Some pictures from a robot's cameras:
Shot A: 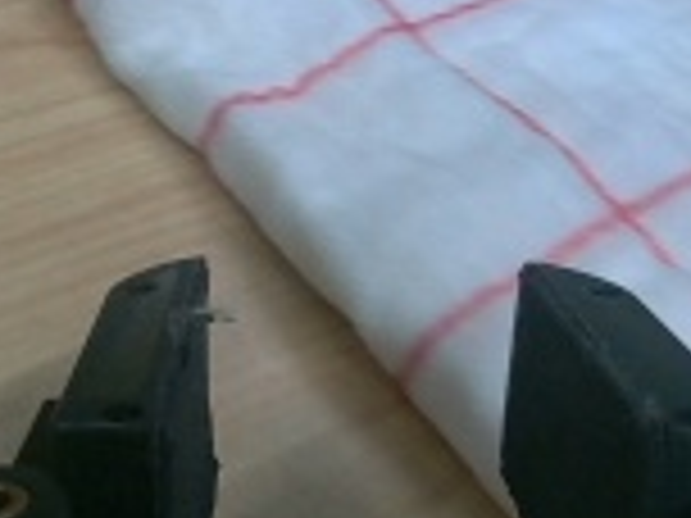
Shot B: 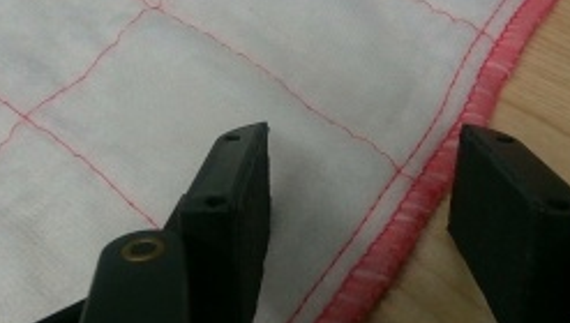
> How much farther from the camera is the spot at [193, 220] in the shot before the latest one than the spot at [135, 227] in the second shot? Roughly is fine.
0.03m
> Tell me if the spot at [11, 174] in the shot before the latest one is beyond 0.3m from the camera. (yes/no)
no
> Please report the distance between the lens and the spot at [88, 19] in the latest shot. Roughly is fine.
about 0.15m
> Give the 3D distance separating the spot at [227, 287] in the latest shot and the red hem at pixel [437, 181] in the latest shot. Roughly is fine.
about 0.06m
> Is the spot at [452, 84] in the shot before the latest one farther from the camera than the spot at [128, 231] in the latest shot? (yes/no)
yes
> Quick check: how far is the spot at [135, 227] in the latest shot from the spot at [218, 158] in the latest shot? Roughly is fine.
about 0.04m
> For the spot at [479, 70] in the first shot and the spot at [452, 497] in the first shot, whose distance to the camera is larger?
the spot at [479, 70] in the first shot
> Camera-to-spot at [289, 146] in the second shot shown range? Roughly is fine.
about 0.12m
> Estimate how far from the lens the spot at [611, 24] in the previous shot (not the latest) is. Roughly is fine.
about 0.17m
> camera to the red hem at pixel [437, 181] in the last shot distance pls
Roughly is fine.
about 0.11m
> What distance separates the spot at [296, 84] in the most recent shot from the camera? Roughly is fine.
about 0.13m
